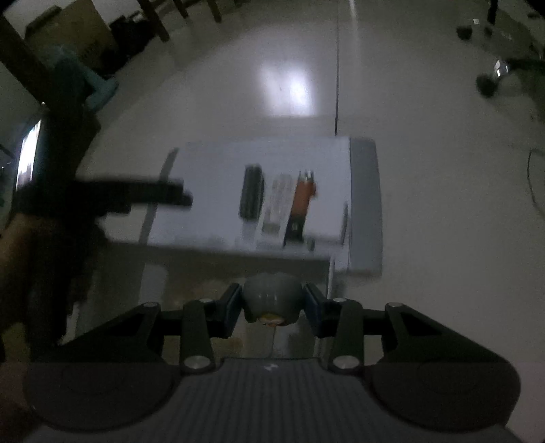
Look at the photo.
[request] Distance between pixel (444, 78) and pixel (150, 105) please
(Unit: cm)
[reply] 85.9 centimeters
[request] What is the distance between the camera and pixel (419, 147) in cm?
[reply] 39.9 centimeters
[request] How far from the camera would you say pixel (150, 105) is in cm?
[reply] 67.1 centimeters
